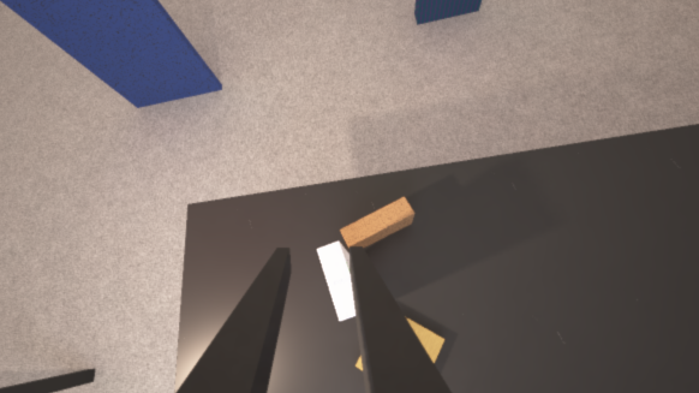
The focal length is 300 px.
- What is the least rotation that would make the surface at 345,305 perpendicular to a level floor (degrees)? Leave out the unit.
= 90
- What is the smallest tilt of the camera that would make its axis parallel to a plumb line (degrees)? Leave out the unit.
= 21
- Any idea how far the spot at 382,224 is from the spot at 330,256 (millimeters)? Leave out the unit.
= 150
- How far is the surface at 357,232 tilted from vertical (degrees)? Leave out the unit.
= 89
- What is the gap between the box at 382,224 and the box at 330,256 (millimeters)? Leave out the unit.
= 14
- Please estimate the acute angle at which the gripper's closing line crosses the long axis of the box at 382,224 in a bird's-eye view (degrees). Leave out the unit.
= 24
